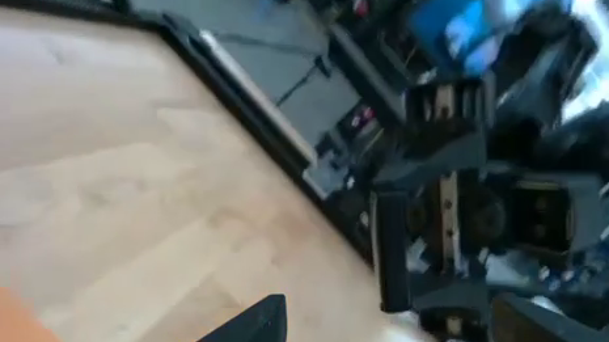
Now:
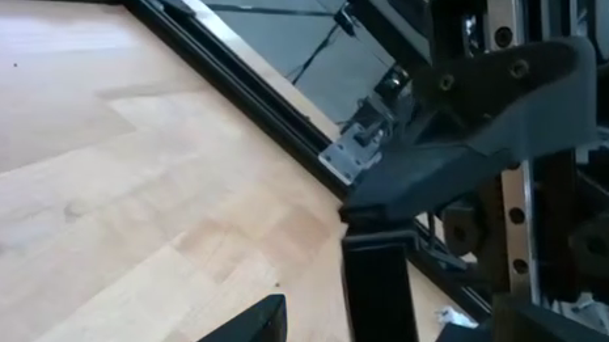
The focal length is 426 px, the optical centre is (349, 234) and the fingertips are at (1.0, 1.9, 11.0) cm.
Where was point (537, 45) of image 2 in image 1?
[460, 118]
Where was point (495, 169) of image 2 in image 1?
[439, 177]
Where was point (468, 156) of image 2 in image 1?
[427, 167]
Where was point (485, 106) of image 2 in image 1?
[434, 144]
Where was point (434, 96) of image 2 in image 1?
[408, 137]
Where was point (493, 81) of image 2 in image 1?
[438, 133]
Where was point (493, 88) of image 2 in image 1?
[438, 136]
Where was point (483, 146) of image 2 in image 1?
[434, 163]
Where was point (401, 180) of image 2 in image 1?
[397, 173]
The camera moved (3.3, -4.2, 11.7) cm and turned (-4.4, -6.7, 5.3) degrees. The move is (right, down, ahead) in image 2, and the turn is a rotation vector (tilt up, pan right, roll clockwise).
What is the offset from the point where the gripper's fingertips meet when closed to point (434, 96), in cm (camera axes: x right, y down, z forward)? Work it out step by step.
In image 1: (408, 137)
Lens distortion: small
Without the rotation = (408, 137) rotated by (4.4, 6.7, -5.3) degrees = (450, 92)
Parallax in x = 450 - 434 = 16 px
Pixels from centre = 450 - 349 = 101 px
Depth = (focal length * move right - pixels from centre * move ahead) / parallax = (426 * 3.3 - 101 * 11.7) / 16 = (1405.8 - 1181.7) / 16 = 224.1 / 16 = 14.0 cm
Right of the camera = (x - centre x) * depth / focal length = (434 - 349) * 14.0 / 426 = 2.8 cm
Down from the camera = (y - centre y) * depth / focal length = (96 - 234) * 14.0 / 426 = -4.5 cm
Offset = (right, down, depth) - fingertips = (2.8, -4.5, 14.0) - (1.0, 1.9, 11.0) = (1.8, -6.4, 3.0) cm
Between the fingers? no
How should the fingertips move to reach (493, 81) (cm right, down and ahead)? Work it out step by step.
In image 1: (438, 133)
Lens distortion: small, but the shift is too small to rely on once the turn is undone
Depth by eye ≈ 12.6 cm
Right of the camera = (x - centre x) * depth / focal length = (493 - 349) * 12.6 / 426 = 4.3 cm
Down from the camera = (y - centre y) * depth / focal length = (81 - 234) * 12.6 / 426 = -4.5 cm
Offset = (right, down, depth) - fingertips = (4.3, -4.5, 12.6) - (1.0, 1.9, 11.0) = (3.3, -6.4, 1.6) cm
Between the fingers? no
